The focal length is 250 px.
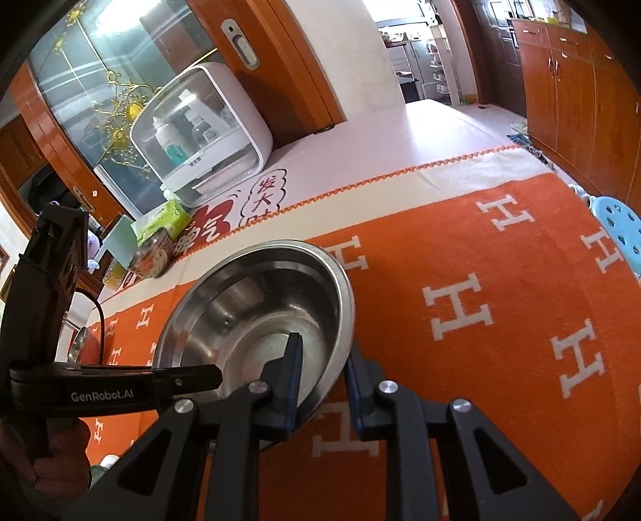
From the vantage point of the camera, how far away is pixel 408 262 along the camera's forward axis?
19.8cm

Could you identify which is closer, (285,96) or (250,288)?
(250,288)

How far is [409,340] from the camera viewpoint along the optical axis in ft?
0.523

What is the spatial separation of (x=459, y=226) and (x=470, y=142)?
185mm

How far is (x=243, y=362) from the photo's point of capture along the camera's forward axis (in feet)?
0.572

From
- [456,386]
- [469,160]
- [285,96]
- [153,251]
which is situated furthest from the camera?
[285,96]

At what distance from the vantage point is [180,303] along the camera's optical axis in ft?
0.579

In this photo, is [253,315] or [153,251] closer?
[253,315]

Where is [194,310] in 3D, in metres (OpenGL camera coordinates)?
(-0.105, -0.029, -0.182)

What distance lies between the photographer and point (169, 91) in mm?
339

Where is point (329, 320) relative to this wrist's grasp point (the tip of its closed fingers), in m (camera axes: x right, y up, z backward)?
(0.004, 0.008, -0.024)

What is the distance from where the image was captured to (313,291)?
6.57 inches

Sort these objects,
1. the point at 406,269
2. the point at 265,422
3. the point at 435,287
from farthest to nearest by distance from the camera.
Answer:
the point at 406,269, the point at 435,287, the point at 265,422

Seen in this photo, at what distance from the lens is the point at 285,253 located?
0.168 metres

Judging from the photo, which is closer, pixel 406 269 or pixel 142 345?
pixel 406 269

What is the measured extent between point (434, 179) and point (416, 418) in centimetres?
26.3

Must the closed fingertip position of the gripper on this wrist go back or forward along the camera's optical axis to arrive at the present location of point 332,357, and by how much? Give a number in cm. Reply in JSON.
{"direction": "back", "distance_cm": 3.0}

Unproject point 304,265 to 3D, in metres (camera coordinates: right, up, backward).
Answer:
(-0.011, 0.007, -0.163)

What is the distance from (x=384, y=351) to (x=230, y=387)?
117 mm

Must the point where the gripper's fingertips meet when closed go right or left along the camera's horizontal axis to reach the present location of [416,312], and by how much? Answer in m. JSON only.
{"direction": "right", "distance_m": 0.069}

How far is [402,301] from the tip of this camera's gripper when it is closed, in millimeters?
81

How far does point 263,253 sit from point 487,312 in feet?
0.554

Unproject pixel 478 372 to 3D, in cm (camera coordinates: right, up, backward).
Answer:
(10.1, -6.2, -12.4)

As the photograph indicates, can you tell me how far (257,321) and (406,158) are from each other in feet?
0.925

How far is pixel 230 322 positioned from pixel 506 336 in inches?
8.27

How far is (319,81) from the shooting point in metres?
0.426

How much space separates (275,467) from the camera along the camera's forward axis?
0.135m
